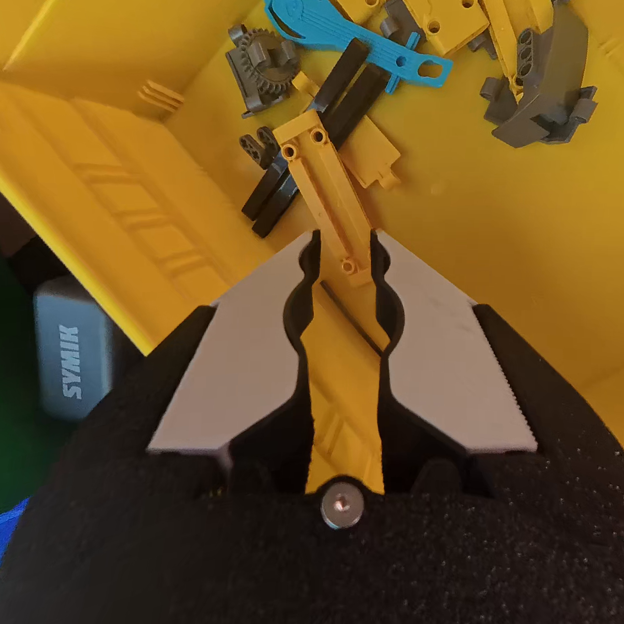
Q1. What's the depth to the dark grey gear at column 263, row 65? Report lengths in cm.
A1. ~16 centimeters

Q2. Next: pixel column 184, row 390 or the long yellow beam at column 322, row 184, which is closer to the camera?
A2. pixel column 184, row 390

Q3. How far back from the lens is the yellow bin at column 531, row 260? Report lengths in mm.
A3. ~173 millimeters

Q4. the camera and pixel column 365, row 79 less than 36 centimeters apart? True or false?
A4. true

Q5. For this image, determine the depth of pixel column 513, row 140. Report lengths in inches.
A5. ~6 inches

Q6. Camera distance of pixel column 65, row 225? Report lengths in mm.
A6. ~127 millimeters

